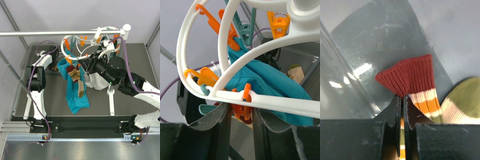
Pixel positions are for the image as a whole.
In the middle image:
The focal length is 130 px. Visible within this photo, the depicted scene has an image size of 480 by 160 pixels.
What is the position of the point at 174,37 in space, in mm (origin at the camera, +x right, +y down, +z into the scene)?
(-303, -197, 615)

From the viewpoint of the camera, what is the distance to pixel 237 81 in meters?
0.158

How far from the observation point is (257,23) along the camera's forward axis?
34.88 inches

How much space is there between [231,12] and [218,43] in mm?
31

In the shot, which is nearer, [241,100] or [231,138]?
[241,100]

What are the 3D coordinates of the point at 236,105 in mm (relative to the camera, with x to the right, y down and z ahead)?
(-3, 25, 127)

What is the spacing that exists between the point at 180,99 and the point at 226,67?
0.950 feet

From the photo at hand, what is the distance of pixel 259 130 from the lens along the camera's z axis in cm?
7.7

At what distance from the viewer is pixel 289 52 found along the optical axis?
739 millimetres

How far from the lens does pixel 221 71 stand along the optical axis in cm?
12.0

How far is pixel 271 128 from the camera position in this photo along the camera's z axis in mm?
65

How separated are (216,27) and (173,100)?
0.623 meters

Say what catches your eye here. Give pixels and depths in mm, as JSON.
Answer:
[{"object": "orange clip", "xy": [245, 115], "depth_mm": 128}]

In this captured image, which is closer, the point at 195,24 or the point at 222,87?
the point at 222,87

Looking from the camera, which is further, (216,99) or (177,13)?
(177,13)

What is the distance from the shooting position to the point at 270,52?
0.480 meters

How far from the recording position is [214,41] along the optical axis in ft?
2.462

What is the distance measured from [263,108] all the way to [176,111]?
0.722 meters
